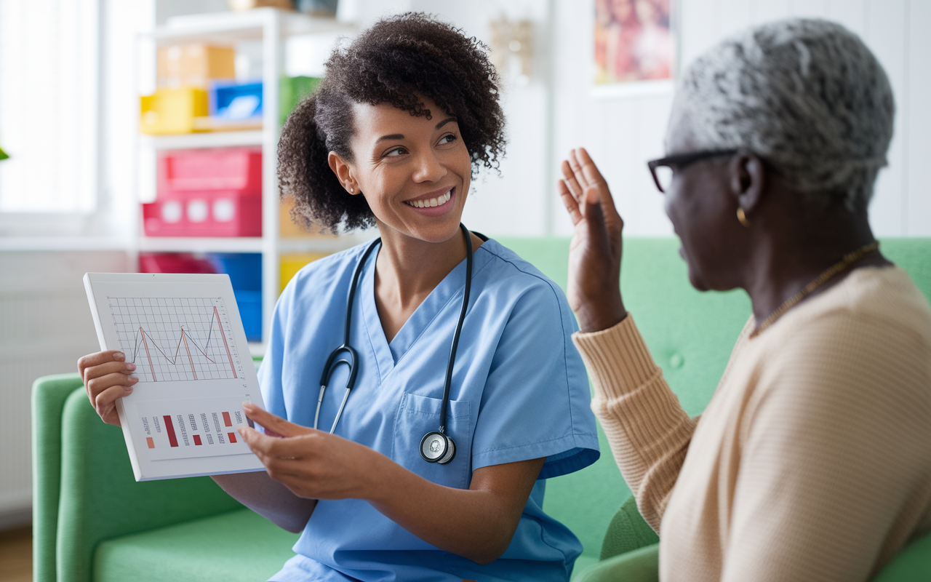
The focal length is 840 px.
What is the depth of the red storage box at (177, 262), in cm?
317.4
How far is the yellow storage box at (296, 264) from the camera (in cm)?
290.4
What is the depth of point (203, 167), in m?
2.98
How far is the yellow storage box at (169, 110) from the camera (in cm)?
302.5
